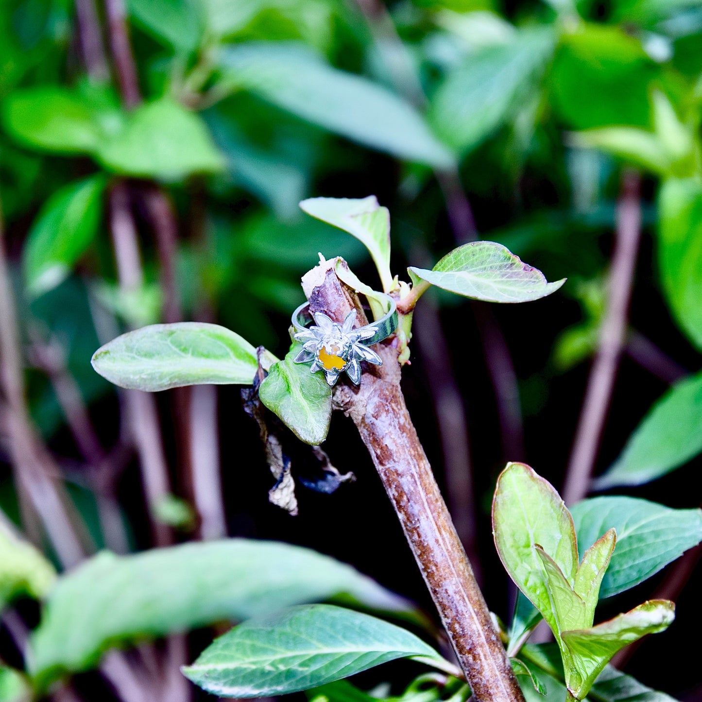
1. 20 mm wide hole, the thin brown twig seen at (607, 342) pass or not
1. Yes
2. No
1
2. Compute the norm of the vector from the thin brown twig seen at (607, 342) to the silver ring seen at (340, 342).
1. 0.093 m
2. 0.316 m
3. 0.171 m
3
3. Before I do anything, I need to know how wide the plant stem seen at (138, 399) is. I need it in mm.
9 mm.
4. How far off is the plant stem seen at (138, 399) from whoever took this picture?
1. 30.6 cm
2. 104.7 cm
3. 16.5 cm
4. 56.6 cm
1
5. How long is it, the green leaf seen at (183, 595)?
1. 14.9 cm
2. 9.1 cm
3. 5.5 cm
2
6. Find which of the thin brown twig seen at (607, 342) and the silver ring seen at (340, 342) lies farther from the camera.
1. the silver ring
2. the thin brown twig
2
